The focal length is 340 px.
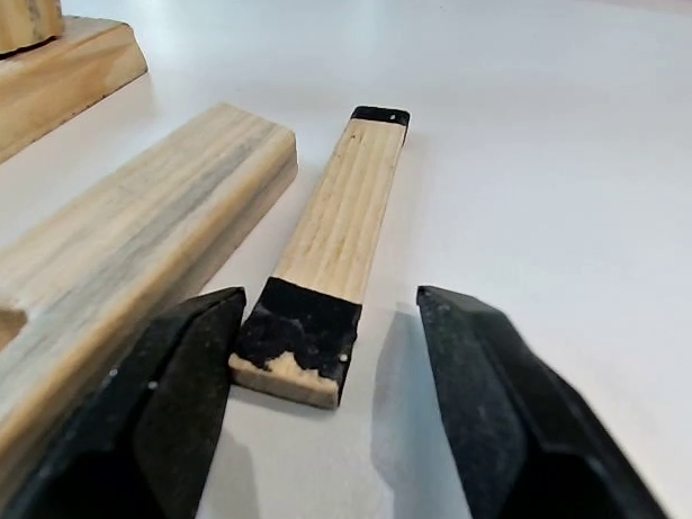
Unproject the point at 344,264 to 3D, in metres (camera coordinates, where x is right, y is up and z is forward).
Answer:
(0.000, -0.001, 0.103)

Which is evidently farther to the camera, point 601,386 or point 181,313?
point 601,386

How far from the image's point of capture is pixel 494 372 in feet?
0.197

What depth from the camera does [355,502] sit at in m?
0.074

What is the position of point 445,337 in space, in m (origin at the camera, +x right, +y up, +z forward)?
(0.023, -0.018, 0.078)

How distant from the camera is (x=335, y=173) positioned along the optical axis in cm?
13.3

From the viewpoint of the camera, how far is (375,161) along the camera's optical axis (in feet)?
0.461

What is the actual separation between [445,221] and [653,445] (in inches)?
3.56

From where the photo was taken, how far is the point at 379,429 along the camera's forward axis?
85 mm

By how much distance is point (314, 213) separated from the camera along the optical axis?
118 mm

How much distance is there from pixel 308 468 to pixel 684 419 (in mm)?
102

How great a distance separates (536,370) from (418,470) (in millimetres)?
39

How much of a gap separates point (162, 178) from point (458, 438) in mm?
115

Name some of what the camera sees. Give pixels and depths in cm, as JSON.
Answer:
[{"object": "short black-ended bar", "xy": [339, 212], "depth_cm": 11.9}]

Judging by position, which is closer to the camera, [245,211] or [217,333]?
[217,333]

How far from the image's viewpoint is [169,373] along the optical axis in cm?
6.1

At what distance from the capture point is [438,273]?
0.120 meters

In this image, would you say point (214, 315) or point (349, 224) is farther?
point (349, 224)
